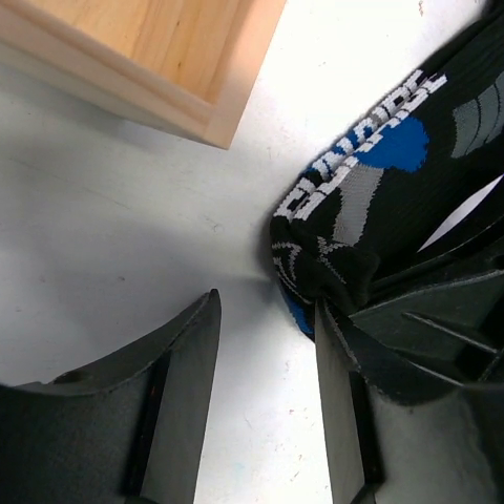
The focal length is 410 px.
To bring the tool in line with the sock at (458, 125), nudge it right.
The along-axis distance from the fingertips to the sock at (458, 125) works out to 0.093 metres.
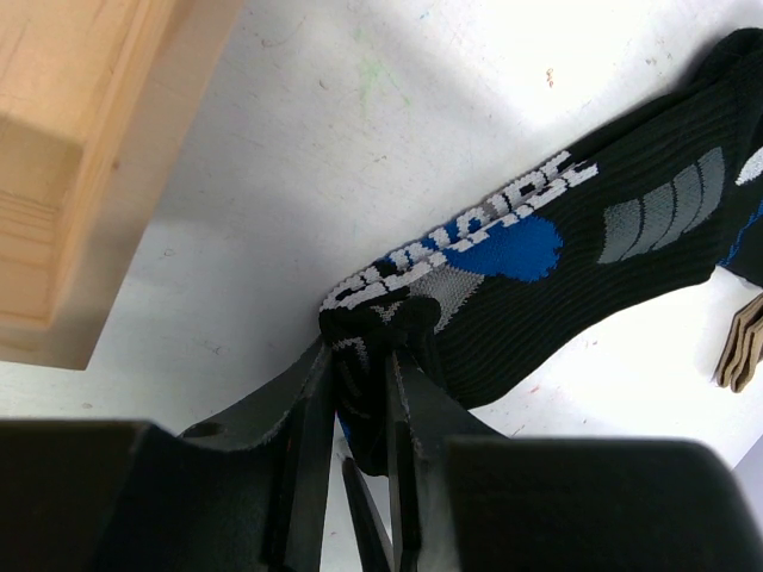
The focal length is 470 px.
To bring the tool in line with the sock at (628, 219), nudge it right.
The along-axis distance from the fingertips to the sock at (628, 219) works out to 0.047 metres.
